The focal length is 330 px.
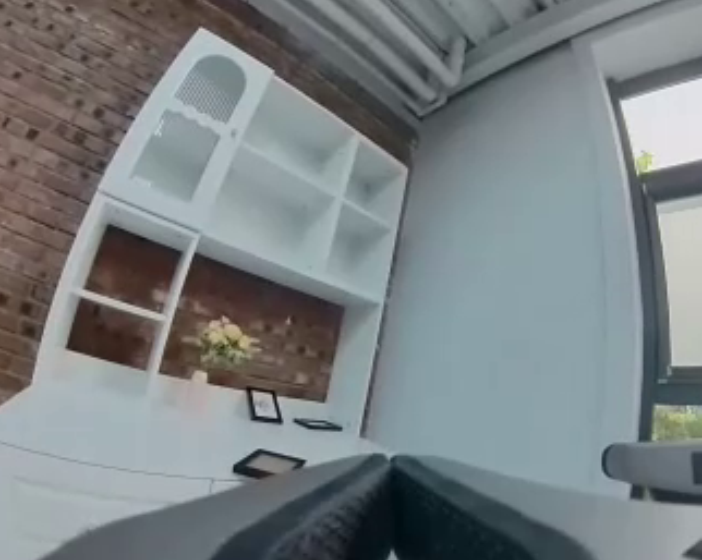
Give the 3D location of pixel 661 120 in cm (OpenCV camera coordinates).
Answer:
(140.3, -75.9, 104.9)

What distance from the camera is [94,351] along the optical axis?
2.956 ft

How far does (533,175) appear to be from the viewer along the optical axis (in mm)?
1239

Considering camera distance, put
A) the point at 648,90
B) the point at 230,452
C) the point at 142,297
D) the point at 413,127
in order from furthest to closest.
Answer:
the point at 413,127
the point at 648,90
the point at 142,297
the point at 230,452

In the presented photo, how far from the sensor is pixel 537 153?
1252 mm

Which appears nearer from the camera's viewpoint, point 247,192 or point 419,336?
point 247,192

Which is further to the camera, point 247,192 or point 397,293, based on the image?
point 397,293

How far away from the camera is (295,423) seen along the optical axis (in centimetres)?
111.2

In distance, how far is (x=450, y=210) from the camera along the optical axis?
1552 mm

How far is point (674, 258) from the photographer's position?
0.928 metres

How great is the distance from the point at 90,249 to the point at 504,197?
149.4 centimetres

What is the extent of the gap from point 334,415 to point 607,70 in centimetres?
209.7

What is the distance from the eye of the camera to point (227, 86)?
941mm

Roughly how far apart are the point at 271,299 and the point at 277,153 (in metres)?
0.585

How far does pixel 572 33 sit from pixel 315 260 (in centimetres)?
170.1

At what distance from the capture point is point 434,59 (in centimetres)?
141.7

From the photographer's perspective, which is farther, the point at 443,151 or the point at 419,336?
the point at 443,151

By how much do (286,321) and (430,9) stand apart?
6.019 feet

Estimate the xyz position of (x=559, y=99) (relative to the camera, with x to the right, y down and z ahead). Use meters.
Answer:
(0.943, -0.856, 1.241)

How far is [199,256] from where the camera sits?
1146 millimetres

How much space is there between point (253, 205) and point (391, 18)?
3.445ft

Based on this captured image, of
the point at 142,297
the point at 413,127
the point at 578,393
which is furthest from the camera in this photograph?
the point at 413,127

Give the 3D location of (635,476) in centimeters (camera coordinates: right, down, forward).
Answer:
(16.1, 11.3, 13.0)
